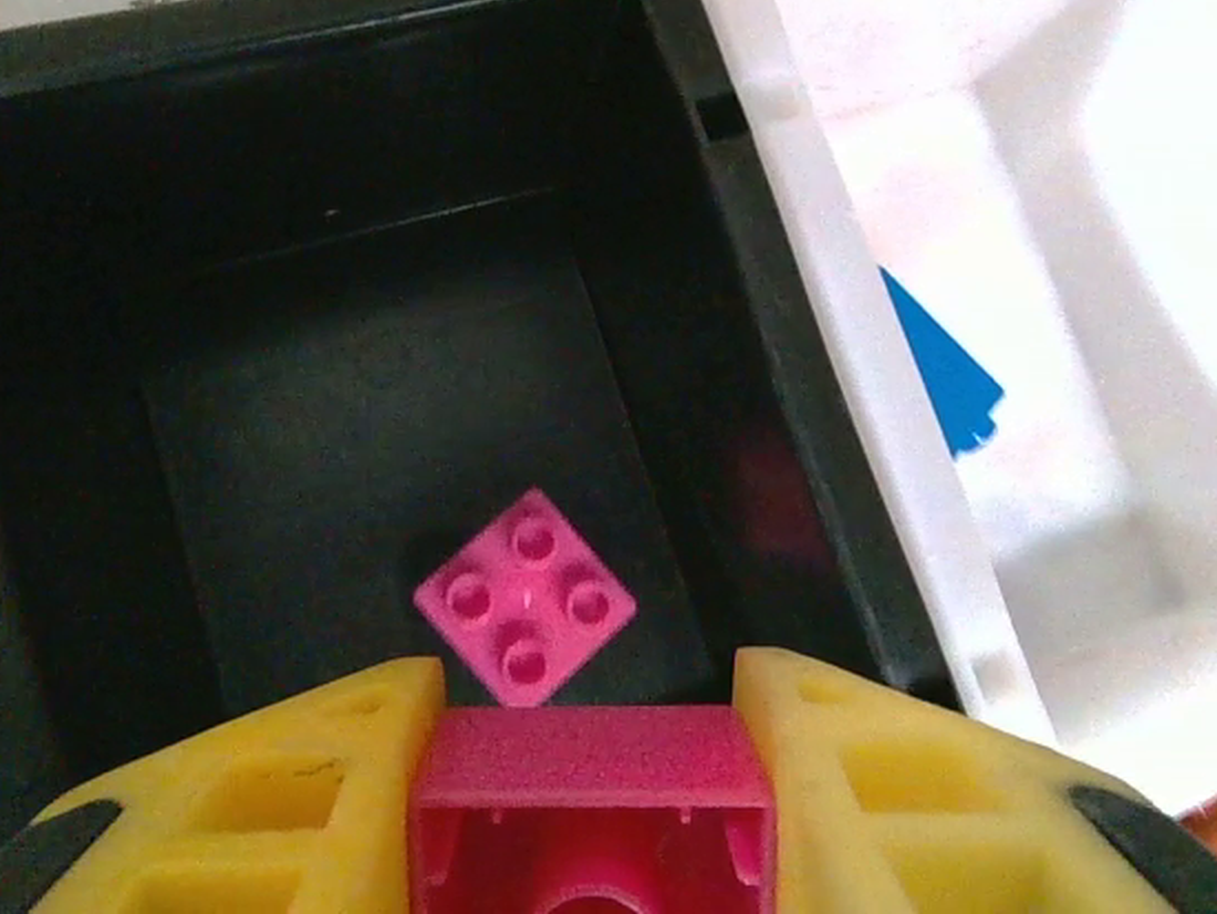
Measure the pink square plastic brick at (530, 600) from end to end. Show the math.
Physical span: about 3.2 cm
Edges: (462, 660), (589, 549)
Apparent span = sqrt((589 - 462)^2 + (660 - 549)^2) = 169 px
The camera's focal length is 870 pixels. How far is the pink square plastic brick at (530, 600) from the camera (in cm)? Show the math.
Depth = focal length * physical span / apparent span = 870 * 3.2 / 169 = 16.5 cm
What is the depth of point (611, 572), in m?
0.188
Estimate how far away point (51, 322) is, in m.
0.137
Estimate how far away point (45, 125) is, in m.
0.117
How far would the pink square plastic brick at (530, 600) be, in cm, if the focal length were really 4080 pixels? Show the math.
Depth = focal length * physical span / apparent span = 4080 * 3.2 / 169 = 77.3 cm
